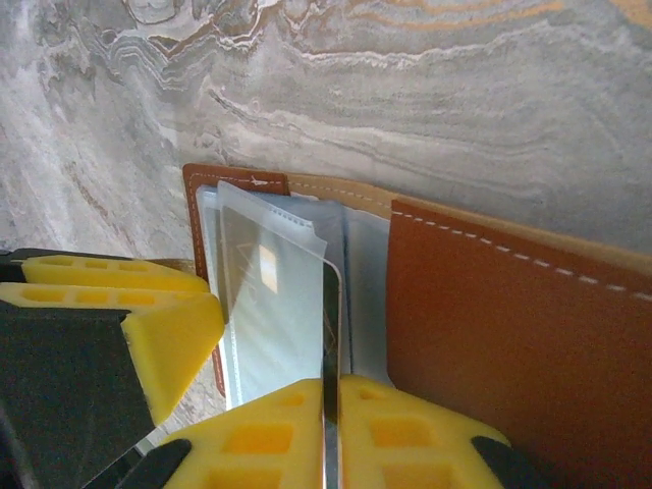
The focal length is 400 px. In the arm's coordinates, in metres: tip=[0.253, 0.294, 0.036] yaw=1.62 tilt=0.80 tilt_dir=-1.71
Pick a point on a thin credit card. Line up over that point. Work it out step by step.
Thin credit card: at (330, 326)
Going straight down, the gripper lands at: (379, 363)
Offset right in the picture ≈ -0.001 m
Offset up in the picture ≈ 0.018 m
Picture right, in the arm's axes = (cos(yaw), sin(yaw)) = (cos(1.62), sin(1.62)) = (-0.049, 0.999)
Picture up, in the arm's axes = (-sin(yaw), cos(yaw)) = (-0.999, -0.049)
Move = offset right * picture right + offset up * picture up = -0.001 * (-0.049, 0.999) + 0.018 * (-0.999, -0.049) = (-0.018, -0.002) m
New position = tip + move = (0.253, 0.294) + (-0.018, -0.002) = (0.235, 0.292) m
Length of the move = sqrt((-0.018)^2 + (-0.002)^2) = 0.018 m
Lined up to begin with (within 0.02 m)? 0.018 < 0.02, so yes
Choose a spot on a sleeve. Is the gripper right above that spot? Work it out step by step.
Sleeve: at (271, 306)
Going straight down, the gripper lands at: (379, 363)
Offset right in the picture ≈ -0.035 m
Offset up in the picture ≈ 0.009 m
Picture right, in the arm's axes = (cos(yaw), sin(yaw)) = (cos(1.62), sin(1.62)) = (-0.049, 0.999)
Picture up, in the arm's axes = (-sin(yaw), cos(yaw)) = (-0.999, -0.049)
Move = offset right * picture right + offset up * picture up = -0.035 * (-0.049, 0.999) + 0.009 * (-0.999, -0.049) = (-0.007, -0.035) m
New position = tip + move = (0.253, 0.294) + (-0.007, -0.035) = (0.246, 0.259) m
Length of the move = sqrt((-0.007)^2 + (-0.035)^2) = 0.036 m
Lined up (within 0.02 m)? 0.036 >= 0.02, so no
